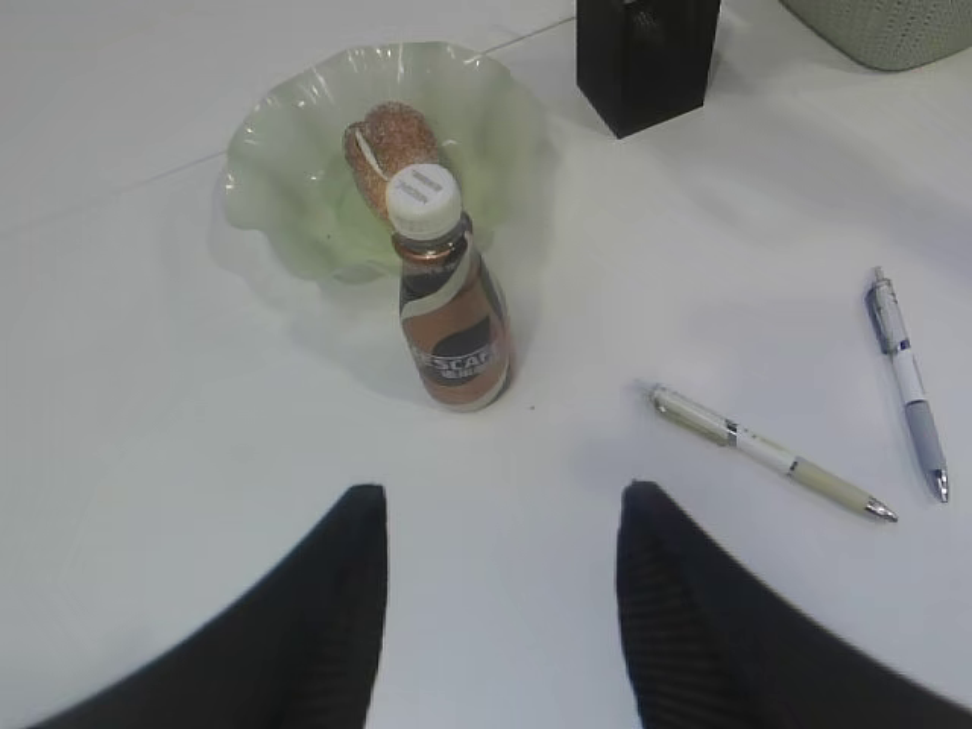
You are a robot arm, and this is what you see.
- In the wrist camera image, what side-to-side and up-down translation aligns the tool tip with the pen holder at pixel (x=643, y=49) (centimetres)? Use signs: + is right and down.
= 9.6, -7.4
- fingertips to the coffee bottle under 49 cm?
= Yes.
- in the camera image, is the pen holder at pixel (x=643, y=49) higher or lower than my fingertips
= Higher.
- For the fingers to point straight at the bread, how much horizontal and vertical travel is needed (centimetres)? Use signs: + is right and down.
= -6.6, -2.0
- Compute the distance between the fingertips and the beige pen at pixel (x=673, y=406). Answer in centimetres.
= 31.5
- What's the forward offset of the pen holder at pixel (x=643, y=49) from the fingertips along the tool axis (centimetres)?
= 42.4
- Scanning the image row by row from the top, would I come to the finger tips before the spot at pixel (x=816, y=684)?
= Yes.
